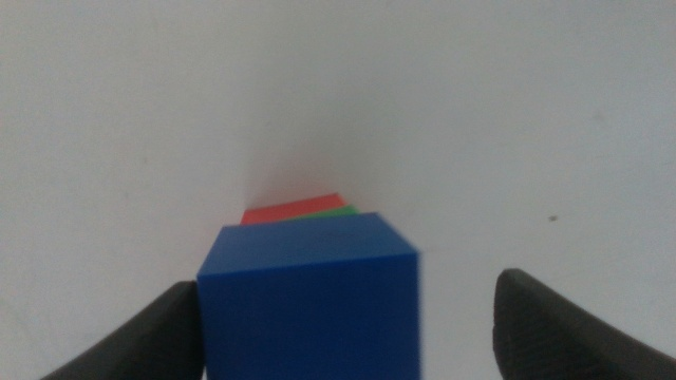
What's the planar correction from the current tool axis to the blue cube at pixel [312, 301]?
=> 1.1 centimeters to the left / 0.1 centimeters up
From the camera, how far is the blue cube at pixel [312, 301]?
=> 12.3 centimeters
